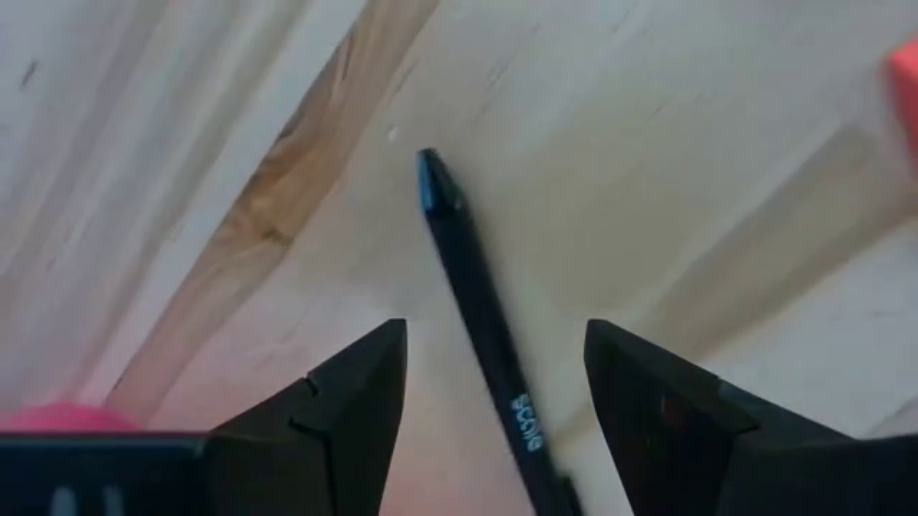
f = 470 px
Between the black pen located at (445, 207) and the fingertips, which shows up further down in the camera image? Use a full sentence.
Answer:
The fingertips are further down in the camera image.
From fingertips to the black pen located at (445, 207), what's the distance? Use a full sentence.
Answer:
The black pen located at (445, 207) lies roughly 3.5 centimeters from the fingertips.
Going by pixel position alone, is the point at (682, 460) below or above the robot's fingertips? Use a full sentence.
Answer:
In the frame, the point at (682, 460) is below the robot's fingertips.
